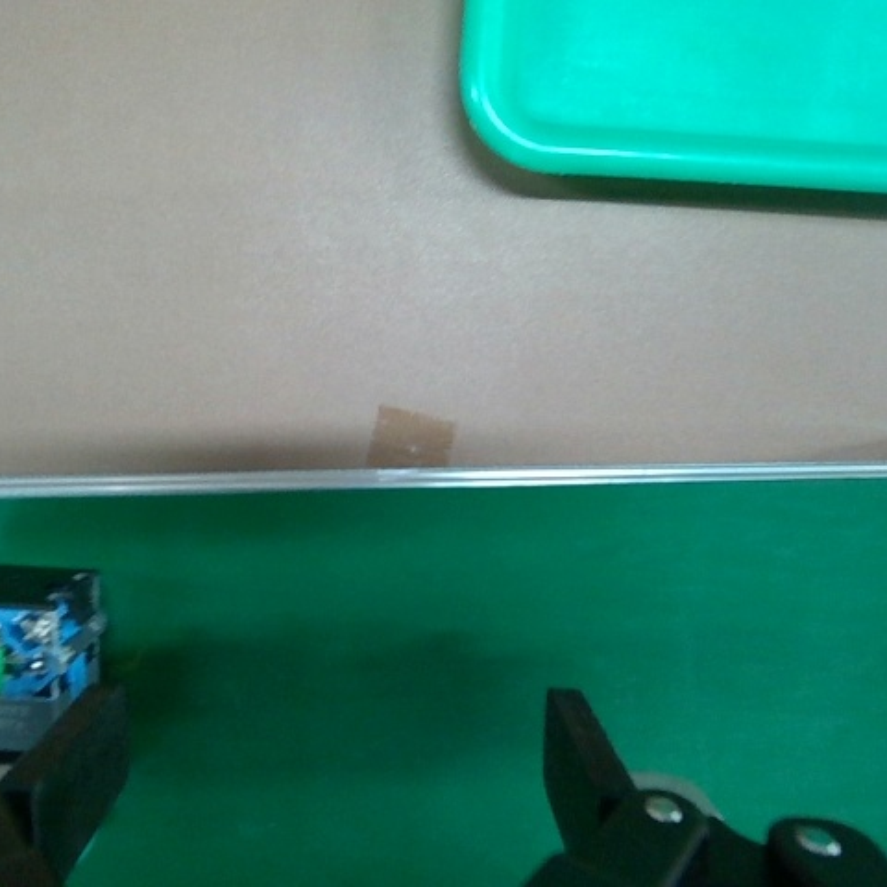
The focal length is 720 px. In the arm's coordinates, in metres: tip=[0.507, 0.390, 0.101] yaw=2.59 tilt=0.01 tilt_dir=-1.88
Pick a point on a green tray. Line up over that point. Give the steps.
Green tray: at (804, 93)
Going straight down, the gripper lands at: (349, 646)
Gap right in the picture ≈ 0.159 m
Gap up in the picture ≈ 0.173 m
Picture right, in the arm's axes = (cos(yaw), sin(yaw)) = (cos(2.59), sin(2.59)) = (-0.852, 0.524)
Picture up, in the arm's axes = (-sin(yaw), cos(yaw)) = (-0.524, -0.852)
Move = gap right * picture right + gap up * picture up = 0.159 * (-0.852, 0.524) + 0.173 * (-0.524, -0.852) = (-0.226, -0.064) m
Target = tip + move = (0.507, 0.390) + (-0.226, -0.064) = (0.281, 0.326) m
Length of the move = sqrt((-0.226)^2 + (-0.064)^2) = 0.235 m
Lined up before moving (within 0.02 m)? 0.235 >= 0.02, so no
